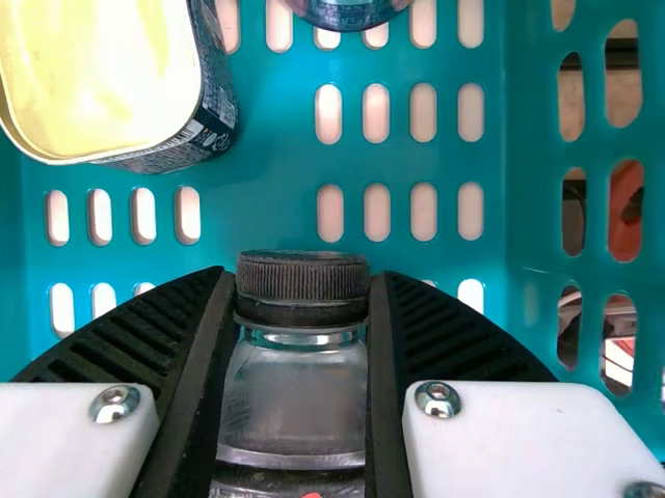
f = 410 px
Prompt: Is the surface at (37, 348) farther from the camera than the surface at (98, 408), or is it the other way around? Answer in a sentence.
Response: That's the surface at (37, 348).

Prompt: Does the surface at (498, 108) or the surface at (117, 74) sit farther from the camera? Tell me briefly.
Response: The surface at (498, 108), I'd say.

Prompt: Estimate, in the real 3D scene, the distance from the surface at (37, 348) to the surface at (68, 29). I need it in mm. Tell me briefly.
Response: approx 126 mm

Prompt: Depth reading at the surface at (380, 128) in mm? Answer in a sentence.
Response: It's roughly 154 mm from the lens.

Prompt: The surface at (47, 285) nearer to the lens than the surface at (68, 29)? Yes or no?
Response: no

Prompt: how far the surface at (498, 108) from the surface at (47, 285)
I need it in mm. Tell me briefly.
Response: Roughly 190 mm in a straight line.

